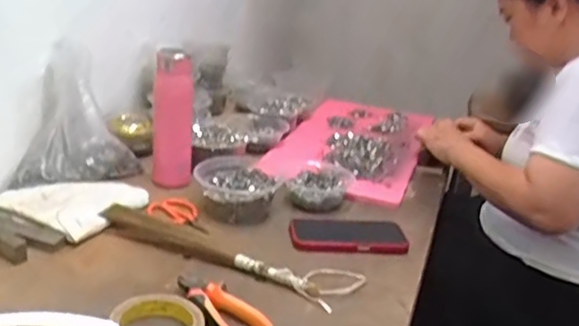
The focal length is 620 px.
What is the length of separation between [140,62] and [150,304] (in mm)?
699

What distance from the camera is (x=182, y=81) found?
3.176 feet

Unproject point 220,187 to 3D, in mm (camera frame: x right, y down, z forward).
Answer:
(-107, 38, 952)

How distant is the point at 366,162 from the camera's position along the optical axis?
1.169 metres

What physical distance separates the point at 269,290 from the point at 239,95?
77.6cm

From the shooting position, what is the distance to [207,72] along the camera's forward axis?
1427mm

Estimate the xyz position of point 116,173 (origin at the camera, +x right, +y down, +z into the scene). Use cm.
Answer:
(-28.1, 1.7, 100.0)

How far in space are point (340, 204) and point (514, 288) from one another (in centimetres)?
44.7

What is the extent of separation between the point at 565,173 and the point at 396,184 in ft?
0.923

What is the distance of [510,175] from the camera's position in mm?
1136

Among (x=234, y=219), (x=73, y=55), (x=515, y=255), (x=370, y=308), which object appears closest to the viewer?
(x=370, y=308)

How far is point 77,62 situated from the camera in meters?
1.008

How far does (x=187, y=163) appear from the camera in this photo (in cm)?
99.2

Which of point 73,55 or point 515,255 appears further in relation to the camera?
point 515,255

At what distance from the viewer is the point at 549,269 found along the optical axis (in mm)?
1119

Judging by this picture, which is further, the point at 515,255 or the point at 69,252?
the point at 515,255

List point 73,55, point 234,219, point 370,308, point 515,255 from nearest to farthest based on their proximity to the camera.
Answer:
point 370,308
point 234,219
point 73,55
point 515,255

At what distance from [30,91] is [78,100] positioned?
0.082 meters

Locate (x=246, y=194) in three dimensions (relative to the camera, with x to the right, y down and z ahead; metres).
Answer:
(-0.065, 0.048, 0.928)

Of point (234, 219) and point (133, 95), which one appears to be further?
point (133, 95)

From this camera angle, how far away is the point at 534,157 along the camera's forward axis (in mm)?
1073

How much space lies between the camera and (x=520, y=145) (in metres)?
1.169

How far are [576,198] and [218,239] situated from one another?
25.22 inches
